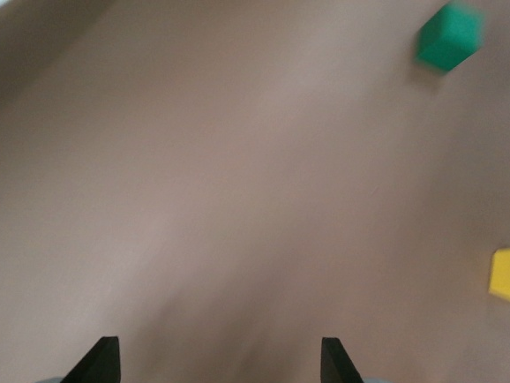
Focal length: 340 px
Question: How far are the pincers' tips from the green cube located at column 451, row 35 in millimeters?
Answer: roughly 441 millimetres

Question: I need the approach-axis distance from the fingertips to the yellow cube located at column 506, row 275. (Unit: millimeters)
Answer: roughly 217 millimetres

Question: Is the yellow cube located at column 506, row 275 left or right of the robot hand?
Answer: right

